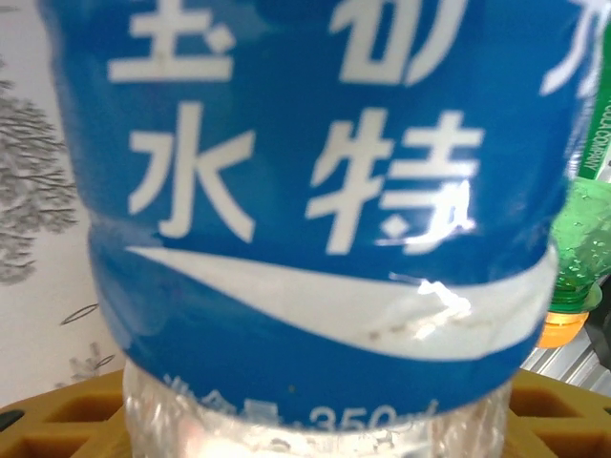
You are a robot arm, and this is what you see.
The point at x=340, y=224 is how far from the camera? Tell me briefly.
The point at x=340, y=224 sits about 0.047 m away.
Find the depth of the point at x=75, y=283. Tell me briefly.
Close to 0.081 m.
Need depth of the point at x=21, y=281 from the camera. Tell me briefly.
Looks like 0.076 m.
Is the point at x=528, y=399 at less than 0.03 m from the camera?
No
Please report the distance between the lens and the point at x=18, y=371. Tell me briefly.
Its depth is about 0.081 m.
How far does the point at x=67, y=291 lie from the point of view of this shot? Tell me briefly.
About 0.081 m.
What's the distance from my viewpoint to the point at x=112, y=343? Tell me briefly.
It's roughly 0.088 m from the lens.
